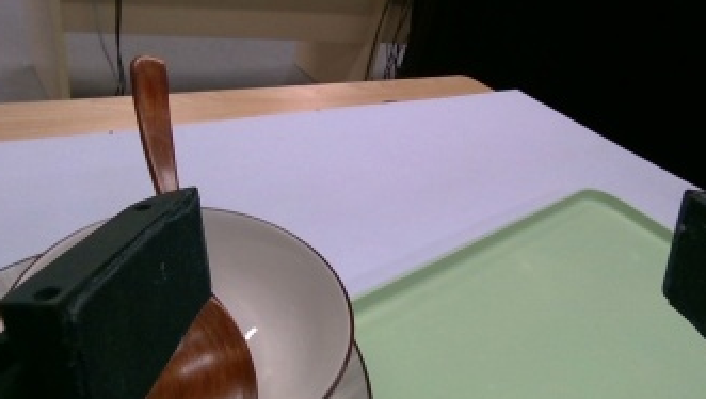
The image puts point (x=536, y=122) at a depth of 624 millimeters.
In this photo, of point (x=22, y=393) and point (x=252, y=77), the more distant one is point (x=252, y=77).
Point (x=570, y=323) sits 309 millimeters from the camera.
From the camera's viewpoint, the farther of point (x=5, y=242) and point (x=495, y=120) is point (x=495, y=120).
Along the camera's viewing axis, point (x=457, y=293) is 310 millimeters out.
The distance of point (x=536, y=122) from point (x=457, y=293) is about 402 millimeters.
The distance from point (x=570, y=323) to point (x=252, y=77) is 2104 millimeters.
